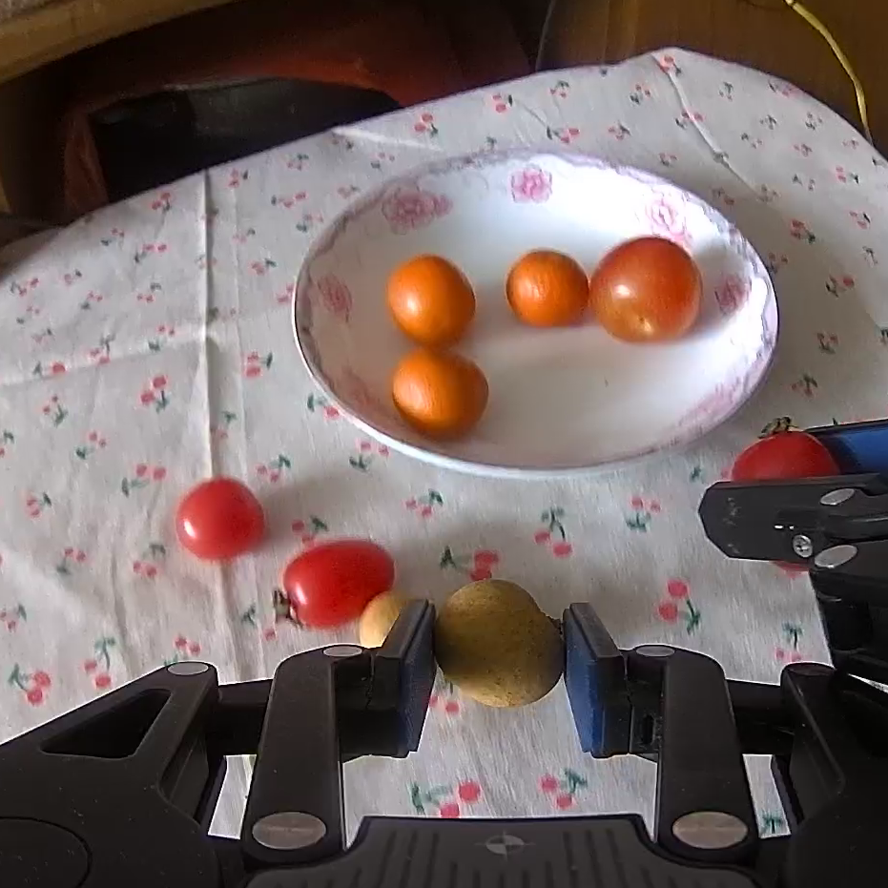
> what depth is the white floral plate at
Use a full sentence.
From the viewpoint of this photo, the white floral plate is 10.3 inches away.
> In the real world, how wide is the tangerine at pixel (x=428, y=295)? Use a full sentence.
In reality, the tangerine at pixel (x=428, y=295) is 1.4 inches wide.
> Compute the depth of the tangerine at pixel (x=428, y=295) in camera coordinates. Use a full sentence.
The tangerine at pixel (x=428, y=295) lies at roughly 10.1 inches from the camera.
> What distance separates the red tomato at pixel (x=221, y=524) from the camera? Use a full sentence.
Relative to the camera, the red tomato at pixel (x=221, y=524) sits at a depth of 8.4 inches.
